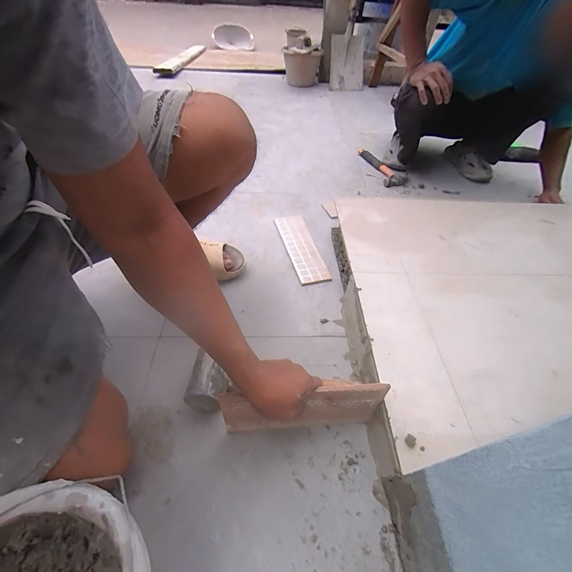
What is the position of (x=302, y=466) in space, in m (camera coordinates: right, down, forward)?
(0.026, 0.291, 0.450)

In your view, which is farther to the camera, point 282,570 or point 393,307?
point 393,307

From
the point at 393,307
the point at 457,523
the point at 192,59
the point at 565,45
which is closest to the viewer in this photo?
the point at 457,523

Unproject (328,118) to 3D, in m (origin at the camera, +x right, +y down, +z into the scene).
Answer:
(0.223, -0.876, 1.461)

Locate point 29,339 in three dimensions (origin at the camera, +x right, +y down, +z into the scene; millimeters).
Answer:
(-307, 65, 336)

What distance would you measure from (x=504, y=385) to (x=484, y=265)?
0.30 metres

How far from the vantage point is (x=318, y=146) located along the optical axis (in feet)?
4.14

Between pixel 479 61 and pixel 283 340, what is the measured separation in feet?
3.41

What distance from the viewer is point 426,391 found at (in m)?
0.45

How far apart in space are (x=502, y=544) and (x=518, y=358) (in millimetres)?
393

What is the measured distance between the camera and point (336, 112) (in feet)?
5.05

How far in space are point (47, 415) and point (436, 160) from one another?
1.40m

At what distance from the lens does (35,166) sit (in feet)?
1.13

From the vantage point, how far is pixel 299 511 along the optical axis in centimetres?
41.2

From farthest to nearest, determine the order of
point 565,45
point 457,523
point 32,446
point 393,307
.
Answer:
point 565,45 → point 393,307 → point 32,446 → point 457,523

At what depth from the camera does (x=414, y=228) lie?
2.466ft

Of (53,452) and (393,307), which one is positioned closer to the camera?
(53,452)

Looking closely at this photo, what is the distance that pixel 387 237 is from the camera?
72.4 centimetres

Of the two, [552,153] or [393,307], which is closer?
[393,307]

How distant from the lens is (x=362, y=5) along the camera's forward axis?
1655 mm

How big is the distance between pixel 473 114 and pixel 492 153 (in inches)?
8.75

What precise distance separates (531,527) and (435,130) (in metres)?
1.36

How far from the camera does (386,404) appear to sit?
439mm
